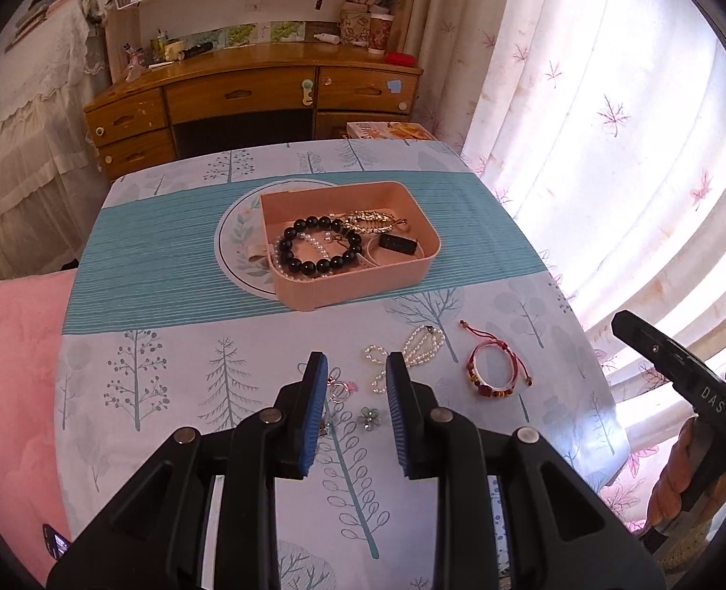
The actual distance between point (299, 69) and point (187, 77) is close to 35.5 centimetres.
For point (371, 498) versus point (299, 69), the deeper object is point (299, 69).
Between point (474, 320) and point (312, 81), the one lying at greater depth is point (312, 81).
